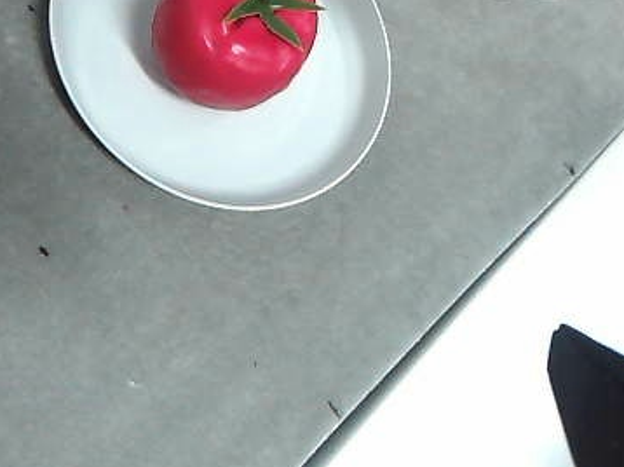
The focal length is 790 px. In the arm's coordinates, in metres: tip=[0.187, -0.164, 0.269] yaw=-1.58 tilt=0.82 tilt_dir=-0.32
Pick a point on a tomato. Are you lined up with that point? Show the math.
Tomato: at (232, 28)
Going straight down, the gripper lands at: (79, 451)
Offset right in the image ≈ 0.043 m
Offset up in the image ≈ 0.175 m
Image right, in the arm's axes = (cos(yaw), sin(yaw)) = (cos(-1.58), sin(-1.58)) = (-0.009, -1.000)
Image up, in the arm's axes = (-sin(yaw), cos(yaw)) = (1.000, -0.009)
Move = offset right * image right + offset up * image up = 0.043 * (-0.009, -1.000) + 0.175 * (1.000, -0.009) = (0.175, -0.045) m
Goal = tip + move = (0.187, -0.164) + (0.175, -0.045) = (0.362, -0.209) m
Distance to move = sqrt(0.175^2 + (-0.045)^2) = 0.181 m
Lined up (within 0.02 m)? 0.181 >= 0.02, so no
